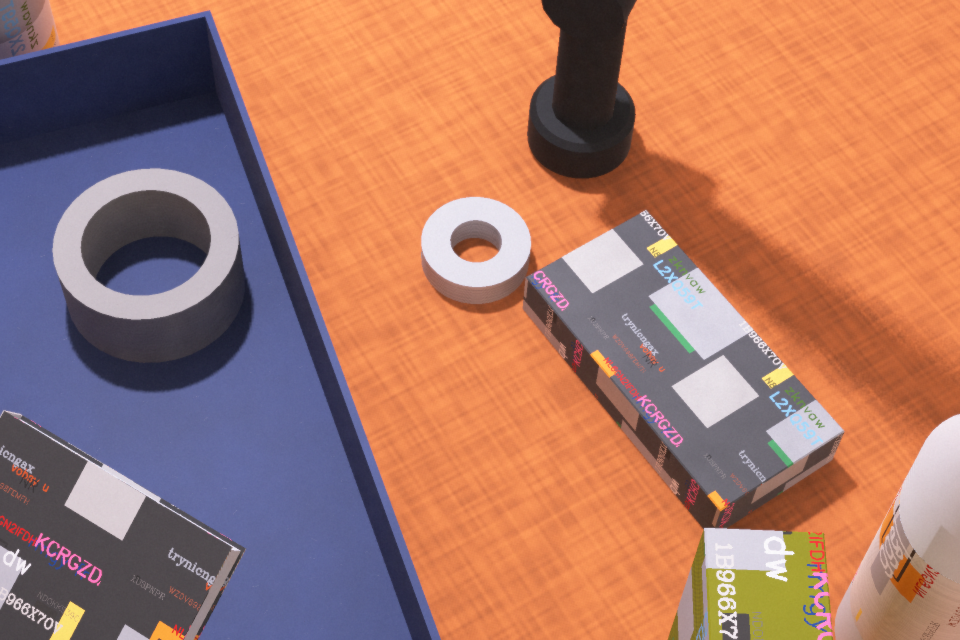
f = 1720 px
Compute the depth of the box at column 681, row 371 in camera coordinates. (in centimetres)
99.6
Looking at this photo, is the point at column 684, row 403 farther from the camera than the point at column 435, row 81? Reply YES or NO.
NO
I need to know which of the point at column 322, row 26 and the point at column 614, row 406 is farther from the camera.
point at column 322, row 26
Where along the depth axis is the point at column 261, row 332, counting from the camera? (in centimetres)
104.0
Looking at this photo, what's the depth of the point at column 153, row 234? (in centimetres)
107.3
What depth would a depth sensor at the camera report for the point at column 27, row 166? (in centimetres)
110.1
